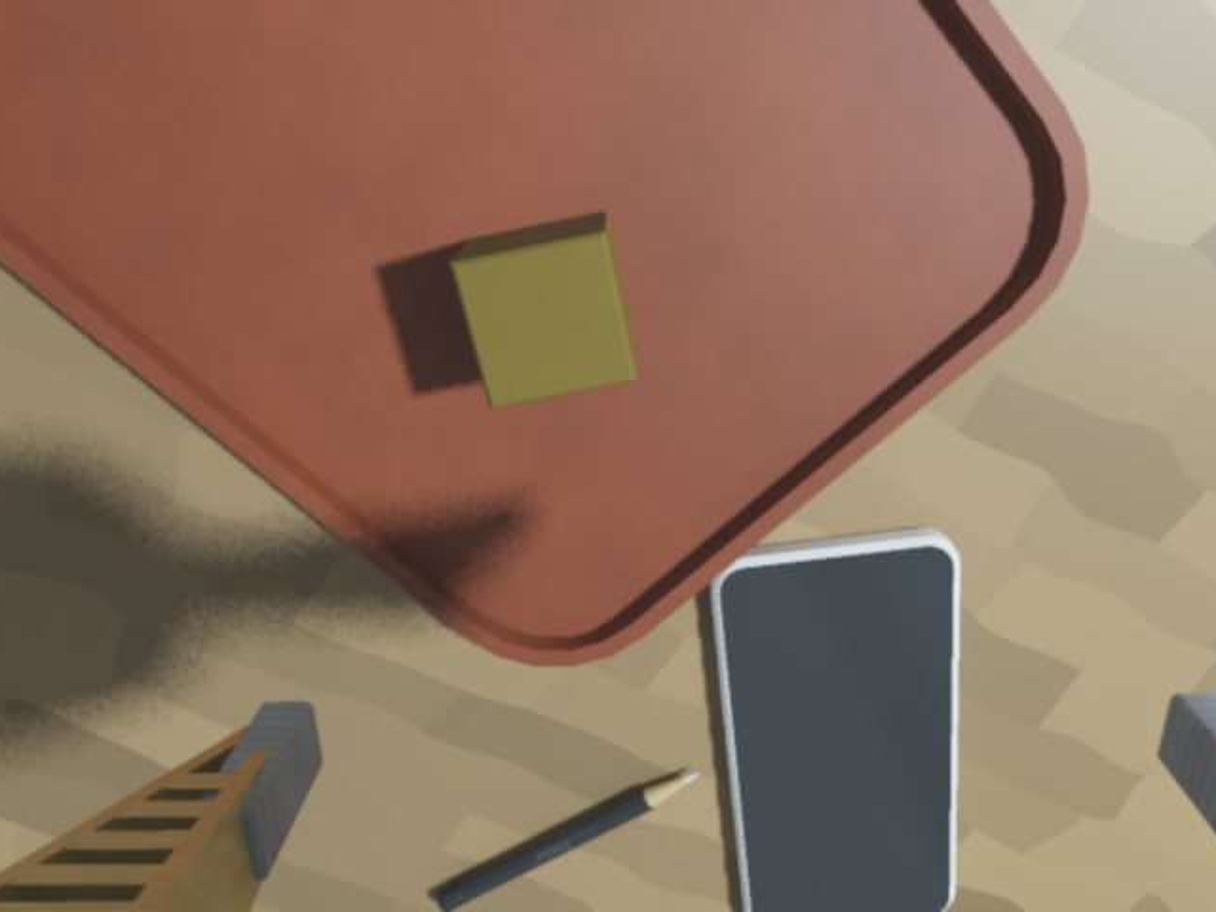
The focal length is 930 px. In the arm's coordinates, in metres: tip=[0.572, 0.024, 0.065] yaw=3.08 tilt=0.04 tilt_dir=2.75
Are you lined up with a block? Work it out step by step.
Block: pixel (546, 310)
Spot straight below the gripper: (675, 394)
Gap right in the picture ≈ -0.030 m
Gap up in the picture ≈ 0.031 m
Picture right, in the arm's axes = (cos(yaw), sin(yaw)) = (cos(3.08), sin(3.08)) = (-0.998, 0.062)
Picture up, in the arm's axes = (-sin(yaw), cos(yaw)) = (-0.062, -0.998)
Move = gap right · picture right + gap up · picture up = -0.030 · (-0.998, 0.062) + 0.031 · (-0.062, -0.998) = (0.028, -0.033) m
New position = tip + move = (0.572, 0.024) + (0.028, -0.033) = (0.600, -0.009) m
Distance to move = √(0.028² + (-0.033)²) = 0.043 m
Lined up (within 0.02 m)? 0.043 ≥ 0.02, so no
